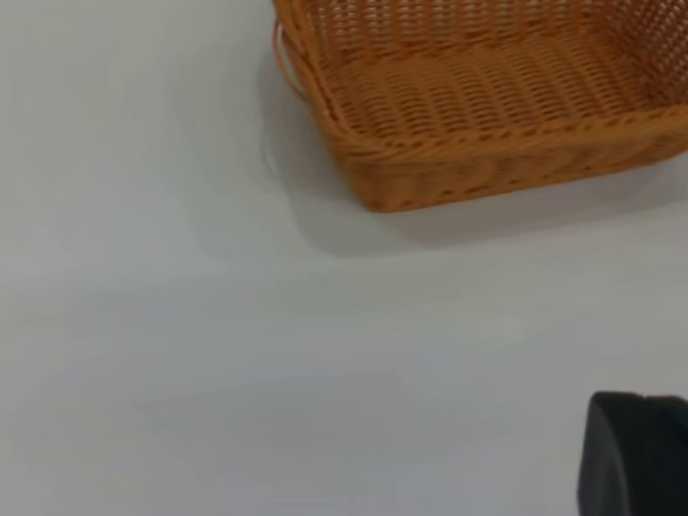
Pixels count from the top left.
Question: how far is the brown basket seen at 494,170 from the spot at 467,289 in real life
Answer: 7.7 cm.

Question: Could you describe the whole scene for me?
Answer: A woven brown basket sits on a smooth, pale surface at the top right, and the part of its inside that shows is empty. A dark object, probably part of the gripper, pokes in at the bottom right corner. The rest of the surface is bare apart from soft shadows.

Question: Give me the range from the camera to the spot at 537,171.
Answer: 48.7 cm.

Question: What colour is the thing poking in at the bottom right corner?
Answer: It is black.

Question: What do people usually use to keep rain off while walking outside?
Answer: An umbrella or raincoat

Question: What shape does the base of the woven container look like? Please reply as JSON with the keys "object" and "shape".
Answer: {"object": "woven container", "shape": "rectangular"}

